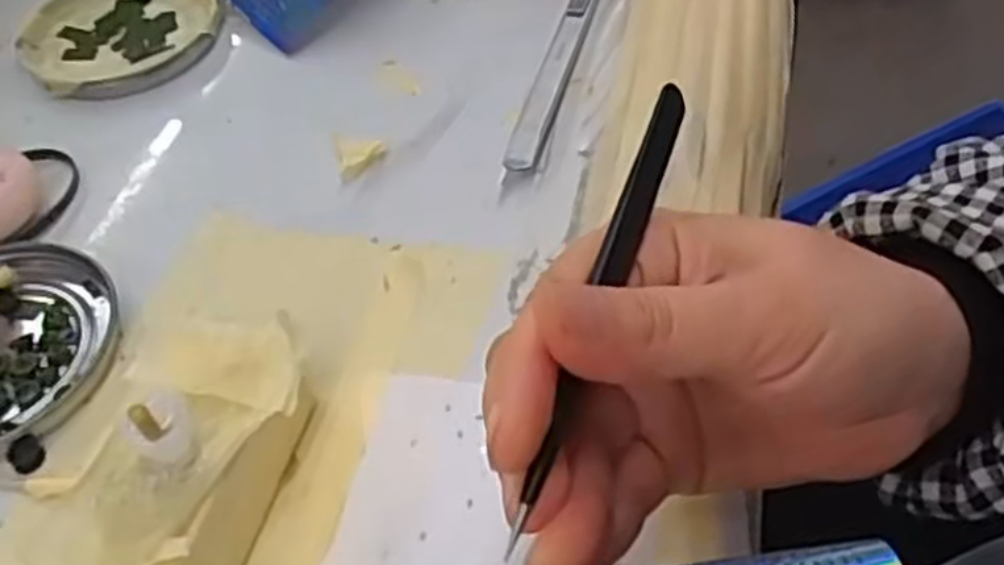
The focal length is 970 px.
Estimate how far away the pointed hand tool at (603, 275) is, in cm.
22.1
